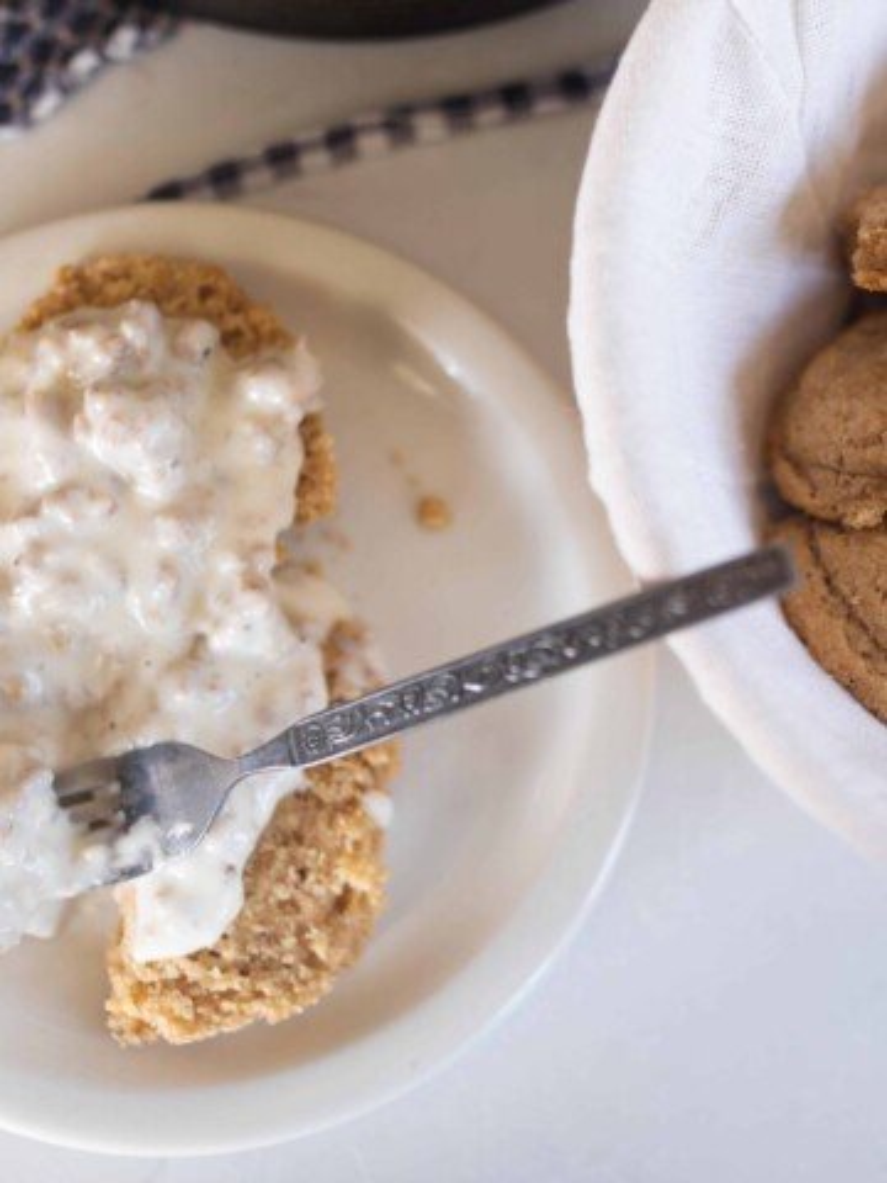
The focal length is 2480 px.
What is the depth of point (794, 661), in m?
0.491
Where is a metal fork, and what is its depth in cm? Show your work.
Pixel: (528, 659)
Edge pixels: (77, 821), (787, 563)
Apparent size = sqrt((787 - 77)^2 + (821 - 563)^2) = 755 px
Real size ≈ 15.5 cm
Distance = focal length * real size / apparent size = 2480 * 15.5 / 755 = 50.9 cm
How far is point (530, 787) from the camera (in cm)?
57.6
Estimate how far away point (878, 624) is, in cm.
49.4
